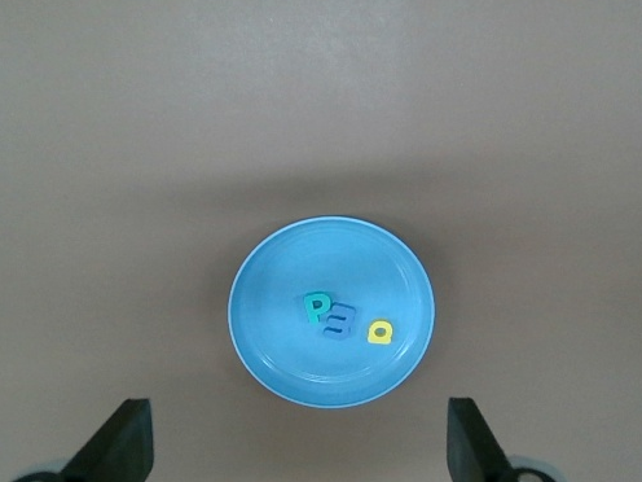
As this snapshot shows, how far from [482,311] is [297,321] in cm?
18.8

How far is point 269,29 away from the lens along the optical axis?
438 mm

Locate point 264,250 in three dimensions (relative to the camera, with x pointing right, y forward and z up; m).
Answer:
(-0.053, 0.476, -0.009)

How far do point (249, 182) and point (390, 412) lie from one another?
0.285 meters

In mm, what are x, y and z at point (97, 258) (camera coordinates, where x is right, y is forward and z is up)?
(-217, 492, -17)

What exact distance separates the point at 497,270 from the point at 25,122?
470 millimetres

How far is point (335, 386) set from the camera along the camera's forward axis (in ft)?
1.690

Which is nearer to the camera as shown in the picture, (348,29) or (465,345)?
(348,29)

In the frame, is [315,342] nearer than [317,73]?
No

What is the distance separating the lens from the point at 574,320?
514 millimetres

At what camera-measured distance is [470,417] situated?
0.442 feet

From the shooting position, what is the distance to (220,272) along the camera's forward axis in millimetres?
497

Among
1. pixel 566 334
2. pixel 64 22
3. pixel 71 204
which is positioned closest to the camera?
pixel 64 22

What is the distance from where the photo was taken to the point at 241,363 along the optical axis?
0.523 metres

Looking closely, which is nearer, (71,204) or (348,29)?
(348,29)

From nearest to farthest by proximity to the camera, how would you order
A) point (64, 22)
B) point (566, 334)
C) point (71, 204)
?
1. point (64, 22)
2. point (71, 204)
3. point (566, 334)

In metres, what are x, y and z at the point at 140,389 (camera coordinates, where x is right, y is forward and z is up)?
(-0.187, 0.529, -0.153)

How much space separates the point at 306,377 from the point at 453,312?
0.164 m

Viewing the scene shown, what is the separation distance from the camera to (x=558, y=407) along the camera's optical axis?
54.0cm

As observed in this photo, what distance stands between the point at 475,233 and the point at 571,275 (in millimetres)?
110

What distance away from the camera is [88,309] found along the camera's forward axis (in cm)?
50.5

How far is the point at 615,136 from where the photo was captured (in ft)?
1.523

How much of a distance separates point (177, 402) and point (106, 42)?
359 millimetres
